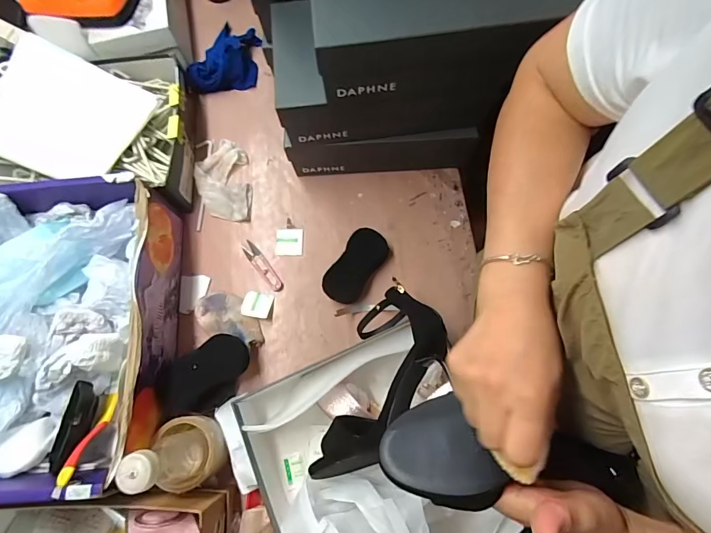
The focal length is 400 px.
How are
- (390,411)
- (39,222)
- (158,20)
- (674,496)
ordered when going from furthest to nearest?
(158,20) → (39,222) → (390,411) → (674,496)

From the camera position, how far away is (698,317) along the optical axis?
200 mm

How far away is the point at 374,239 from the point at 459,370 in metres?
0.369

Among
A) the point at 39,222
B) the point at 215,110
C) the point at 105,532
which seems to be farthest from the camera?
the point at 215,110

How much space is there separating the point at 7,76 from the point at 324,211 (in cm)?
55.8

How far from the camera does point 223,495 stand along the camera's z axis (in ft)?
1.741

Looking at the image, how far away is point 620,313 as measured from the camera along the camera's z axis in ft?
0.774

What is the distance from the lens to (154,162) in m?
0.667

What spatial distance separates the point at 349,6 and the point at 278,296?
41.9cm

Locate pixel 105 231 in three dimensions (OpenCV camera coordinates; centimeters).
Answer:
(-35.1, -4.9, 56.0)

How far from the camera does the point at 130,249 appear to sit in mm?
579

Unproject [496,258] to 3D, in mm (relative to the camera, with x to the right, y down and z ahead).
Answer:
(115, -7, 328)

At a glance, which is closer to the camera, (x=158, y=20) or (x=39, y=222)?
(x=39, y=222)

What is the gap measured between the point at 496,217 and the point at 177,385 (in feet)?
1.565

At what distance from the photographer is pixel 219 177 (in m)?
0.697

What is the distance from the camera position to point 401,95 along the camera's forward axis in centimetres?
51.2

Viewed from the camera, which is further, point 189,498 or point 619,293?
point 189,498

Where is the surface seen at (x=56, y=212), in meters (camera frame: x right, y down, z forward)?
(-0.428, -0.078, 0.570)

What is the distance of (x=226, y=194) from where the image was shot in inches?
27.09

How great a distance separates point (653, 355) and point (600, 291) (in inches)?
1.72

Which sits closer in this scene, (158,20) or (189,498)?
(189,498)

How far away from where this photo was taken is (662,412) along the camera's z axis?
22.5cm

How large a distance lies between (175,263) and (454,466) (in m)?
0.521
